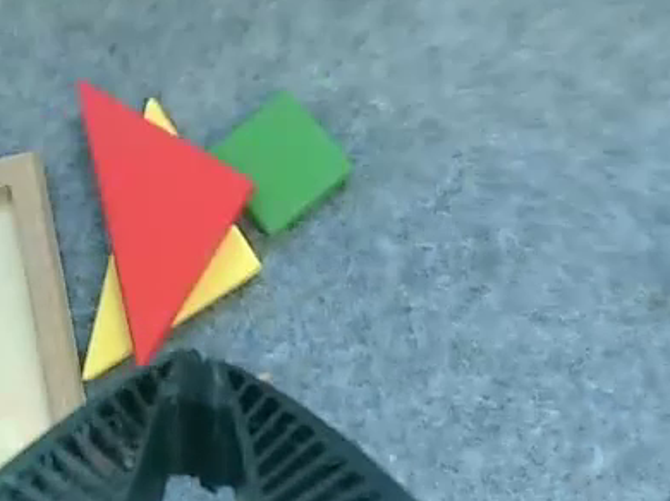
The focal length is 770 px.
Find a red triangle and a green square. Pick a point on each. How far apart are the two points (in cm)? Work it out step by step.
Red triangle: pixel (172, 201), depth ≈ 24.3 cm
Green square: pixel (294, 163), depth ≈ 25.0 cm
Difference in the image plane ≈ 4.1 cm
Depth difference = 25.0 - 24.3 = 0.7 cm
Distance = √(difference in the image plane² + depth difference²) = √(4.1² + 0.7²) = 4.2 cm
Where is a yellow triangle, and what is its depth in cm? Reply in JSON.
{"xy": [234, 266], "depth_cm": 24.6}
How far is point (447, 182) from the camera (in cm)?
25.2
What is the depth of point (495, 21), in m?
0.258
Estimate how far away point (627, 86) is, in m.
0.251
